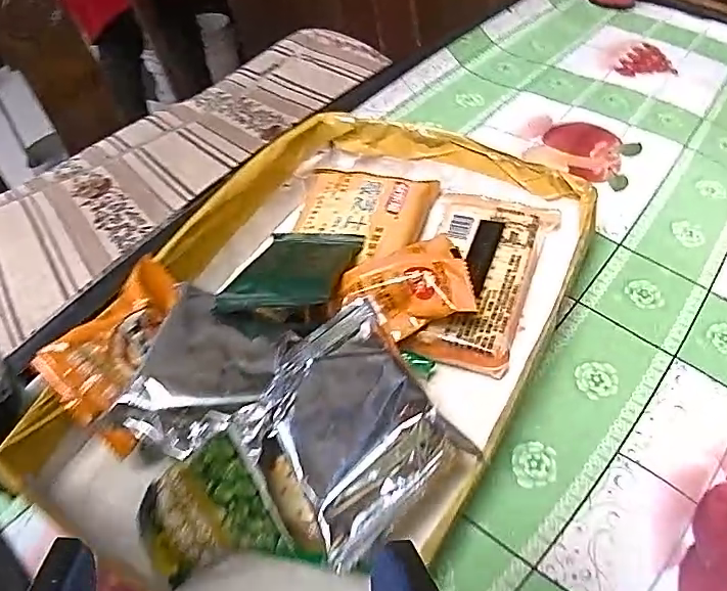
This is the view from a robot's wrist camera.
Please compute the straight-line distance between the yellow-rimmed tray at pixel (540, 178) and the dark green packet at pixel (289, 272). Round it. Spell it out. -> sixteen centimetres
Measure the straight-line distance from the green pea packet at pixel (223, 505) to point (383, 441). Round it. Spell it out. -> seven centimetres
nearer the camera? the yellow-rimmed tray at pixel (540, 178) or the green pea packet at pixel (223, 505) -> the green pea packet
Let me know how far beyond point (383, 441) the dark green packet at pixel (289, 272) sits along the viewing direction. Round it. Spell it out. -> eight centimetres
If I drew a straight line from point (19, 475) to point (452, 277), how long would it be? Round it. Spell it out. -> twenty-two centimetres
